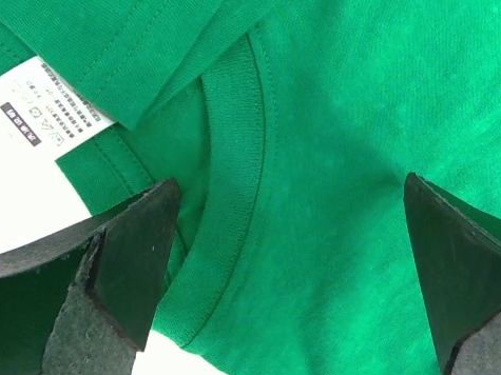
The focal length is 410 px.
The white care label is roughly 0.033 m across.
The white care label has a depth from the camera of 0.139 m.
